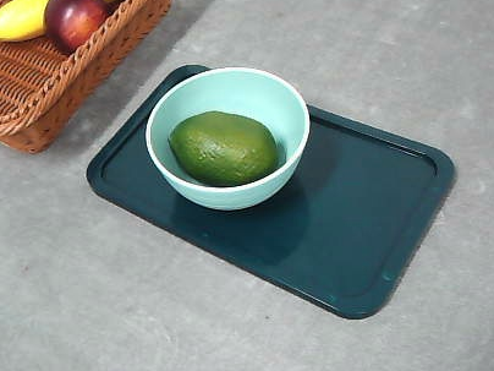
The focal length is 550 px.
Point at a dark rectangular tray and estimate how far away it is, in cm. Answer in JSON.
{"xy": [372, 222], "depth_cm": 41.4}
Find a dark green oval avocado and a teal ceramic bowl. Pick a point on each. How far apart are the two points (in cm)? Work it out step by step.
Dark green oval avocado: at (223, 147), depth ≈ 40.4 cm
Teal ceramic bowl: at (285, 101), depth ≈ 41.9 cm
Offset in the image plane ≈ 6.1 cm
Depth offset = 41.9 - 40.4 = 1.5 cm
Distance = √(offset in the image plane² + depth offset²) = √(6.1² + 1.5²) = 6.3 cm
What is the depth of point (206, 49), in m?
0.538
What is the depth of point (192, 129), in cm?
41.4
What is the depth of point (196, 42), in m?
0.546
